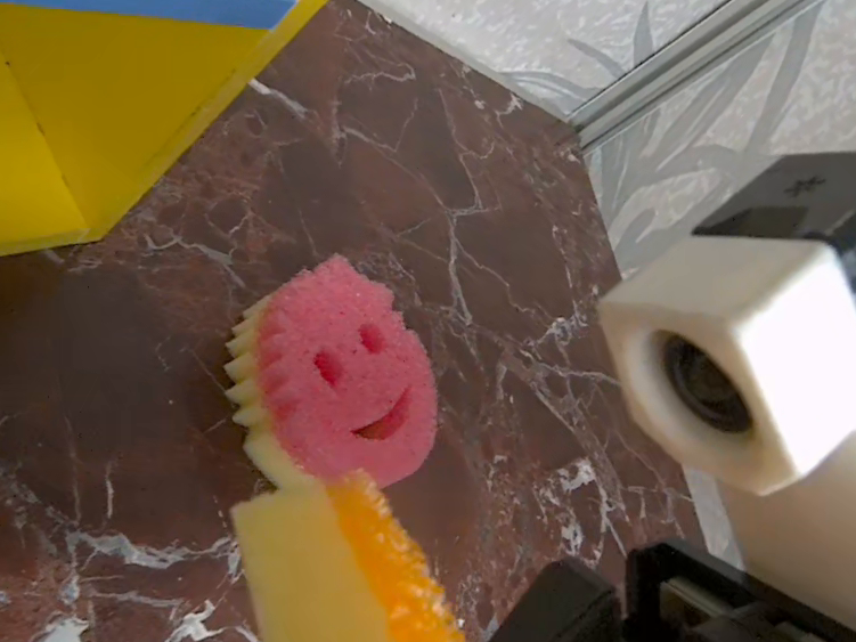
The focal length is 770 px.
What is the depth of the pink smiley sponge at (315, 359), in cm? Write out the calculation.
Actual size ≈ 9.2 cm
Opposite edges: (279, 287), (378, 485)
Size in pixels = √((378 - 279)² + (485 - 287)²) = 221 px
Distance from the camera = focal length × actual size / size in pixels = 770 × 9.2 / 221 = 32.1 cm
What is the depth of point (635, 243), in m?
0.80
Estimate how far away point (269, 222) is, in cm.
39.9
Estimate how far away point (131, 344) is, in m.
0.32
